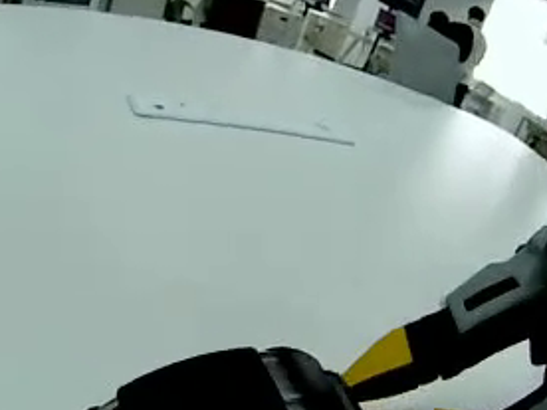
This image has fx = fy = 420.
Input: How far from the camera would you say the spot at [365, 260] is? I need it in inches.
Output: 12.1 in
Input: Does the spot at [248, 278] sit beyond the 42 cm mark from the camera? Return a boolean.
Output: false
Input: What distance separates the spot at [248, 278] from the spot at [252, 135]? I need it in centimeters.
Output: 21.8 cm
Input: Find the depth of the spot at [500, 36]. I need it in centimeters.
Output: 528.0 cm
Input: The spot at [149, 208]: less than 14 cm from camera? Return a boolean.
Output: false
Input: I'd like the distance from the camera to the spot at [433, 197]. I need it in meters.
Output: 0.474 m
